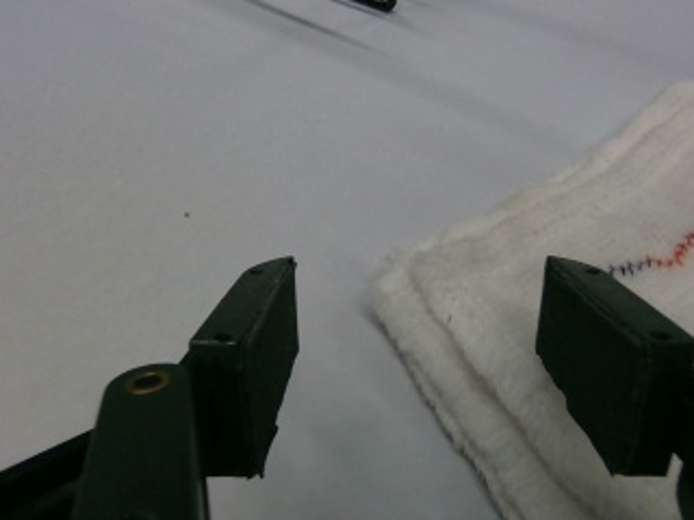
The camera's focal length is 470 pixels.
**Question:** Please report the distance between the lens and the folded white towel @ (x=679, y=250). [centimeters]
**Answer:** That's 13.2 cm.

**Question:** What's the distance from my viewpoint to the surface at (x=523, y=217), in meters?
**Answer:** Somewhere near 0.145 m.

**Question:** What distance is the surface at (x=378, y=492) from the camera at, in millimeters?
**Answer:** The camera is 109 mm from the surface at (x=378, y=492).

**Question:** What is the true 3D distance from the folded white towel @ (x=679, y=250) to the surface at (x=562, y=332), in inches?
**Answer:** About 3.1 in apart.

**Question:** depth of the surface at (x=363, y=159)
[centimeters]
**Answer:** Close to 16.7 cm.

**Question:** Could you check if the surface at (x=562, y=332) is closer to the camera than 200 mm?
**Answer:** yes

